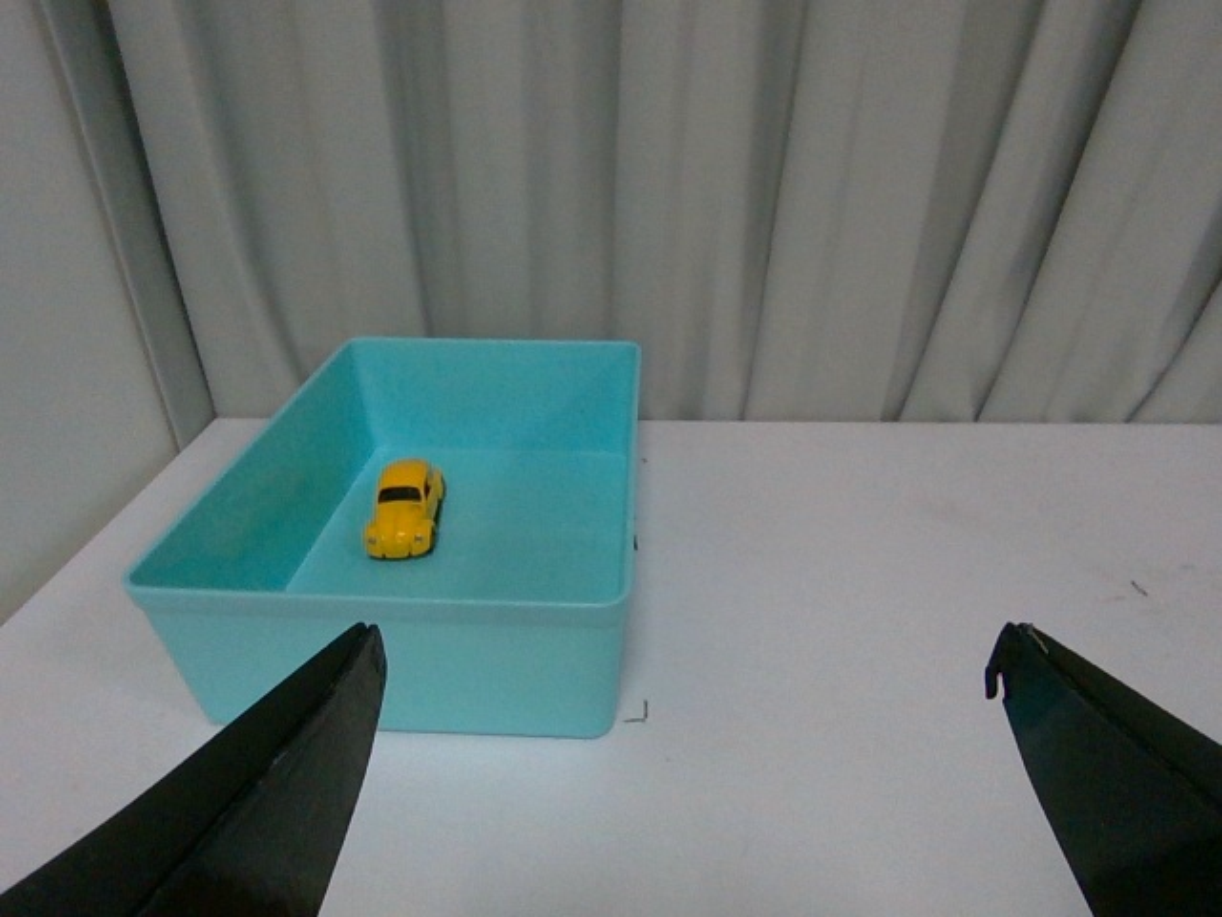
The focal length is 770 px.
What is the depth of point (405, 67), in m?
0.543
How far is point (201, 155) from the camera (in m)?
0.551
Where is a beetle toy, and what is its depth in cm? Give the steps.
Position in the image: (405, 509)
Edge pixels: (375, 504), (437, 516)
Size in the image = sqrt((437 - 375)^2 + (516 - 504)^2) = 63 px
Real size: about 4.3 cm
Distance = focal length * real size / size in the image = 770 * 4.3 / 63 = 52.6 cm
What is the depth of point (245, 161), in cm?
56.8
